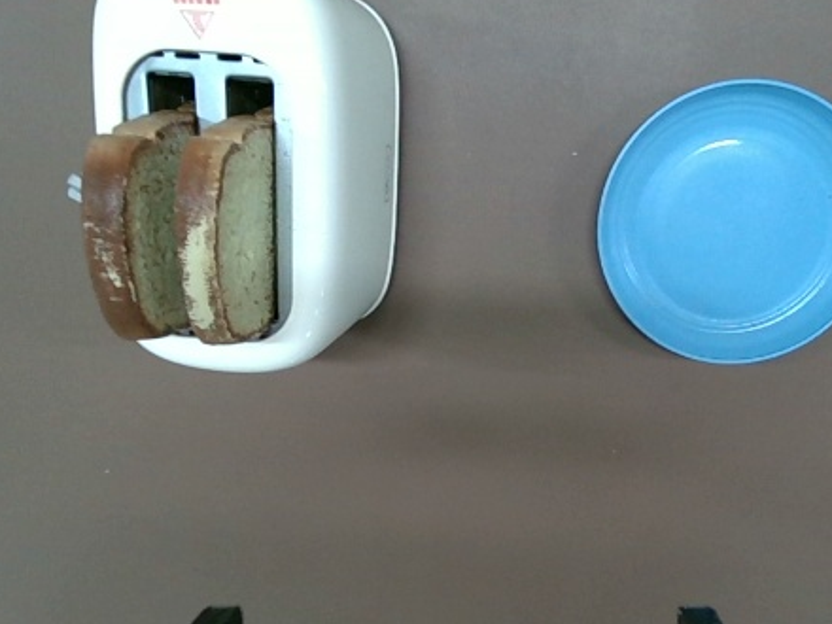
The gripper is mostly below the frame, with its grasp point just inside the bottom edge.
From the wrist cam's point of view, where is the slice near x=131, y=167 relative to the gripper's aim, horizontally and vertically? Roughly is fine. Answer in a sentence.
To aim the arm at the slice near x=131, y=167, jog it 16 centimetres left and 13 centimetres up.
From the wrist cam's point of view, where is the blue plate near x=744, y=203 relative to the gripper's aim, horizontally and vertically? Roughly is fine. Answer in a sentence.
To aim the arm at the blue plate, jog it 18 centimetres right and 13 centimetres up.
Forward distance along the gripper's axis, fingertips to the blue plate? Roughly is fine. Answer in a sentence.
Measured along the approach axis, the fingertips are short of the blue plate by 37 centimetres.
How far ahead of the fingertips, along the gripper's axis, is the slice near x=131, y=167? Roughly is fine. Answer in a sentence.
The forward offset of the slice near x=131, y=167 from the gripper's fingertips along the approach axis is 17 centimetres.
